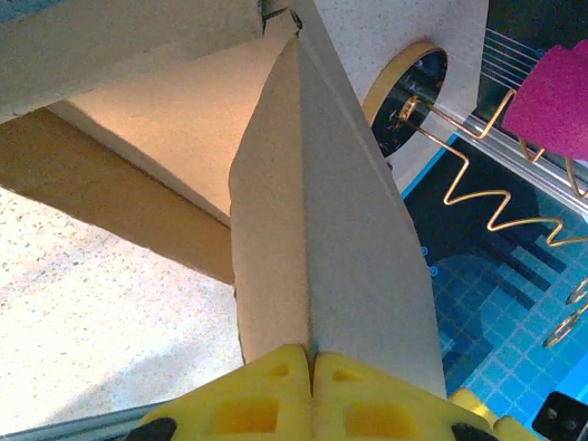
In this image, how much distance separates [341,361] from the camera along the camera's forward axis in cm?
8.3

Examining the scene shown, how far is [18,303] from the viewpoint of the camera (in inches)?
12.30

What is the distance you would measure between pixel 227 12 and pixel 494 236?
0.800 meters

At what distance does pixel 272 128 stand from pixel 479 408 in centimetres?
31.6

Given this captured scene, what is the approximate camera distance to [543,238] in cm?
77.6

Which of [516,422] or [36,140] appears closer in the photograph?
[36,140]

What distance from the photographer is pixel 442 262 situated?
0.825 meters

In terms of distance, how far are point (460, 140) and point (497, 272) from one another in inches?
10.84

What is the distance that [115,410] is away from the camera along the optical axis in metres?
0.530

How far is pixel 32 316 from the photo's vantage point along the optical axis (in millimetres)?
331

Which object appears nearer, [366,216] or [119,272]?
[366,216]

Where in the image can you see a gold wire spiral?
(493, 226)

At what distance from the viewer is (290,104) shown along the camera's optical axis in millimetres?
119

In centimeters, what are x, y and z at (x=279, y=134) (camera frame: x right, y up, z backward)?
(-0.4, 2.5, -12.4)

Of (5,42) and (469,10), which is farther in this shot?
(469,10)

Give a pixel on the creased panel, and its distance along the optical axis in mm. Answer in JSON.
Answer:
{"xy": [329, 260], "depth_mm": 109}

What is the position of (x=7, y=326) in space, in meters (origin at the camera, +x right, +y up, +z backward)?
(-0.207, -0.077, -0.319)

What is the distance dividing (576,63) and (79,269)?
433mm

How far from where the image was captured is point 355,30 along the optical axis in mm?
389
